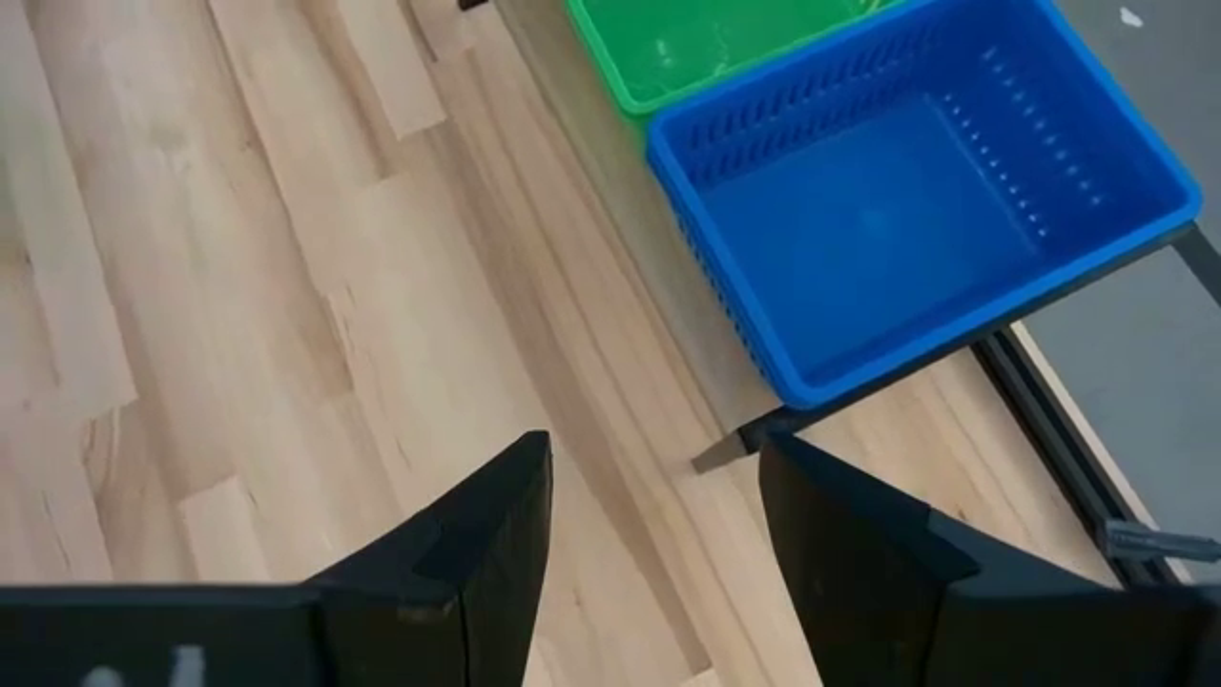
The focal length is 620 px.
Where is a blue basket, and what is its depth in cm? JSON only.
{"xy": [922, 172], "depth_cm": 26.9}
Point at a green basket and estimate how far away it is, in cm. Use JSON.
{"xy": [672, 46], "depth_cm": 30.3}
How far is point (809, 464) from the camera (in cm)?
9.0
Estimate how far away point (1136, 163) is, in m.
0.214
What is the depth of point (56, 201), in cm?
46.1
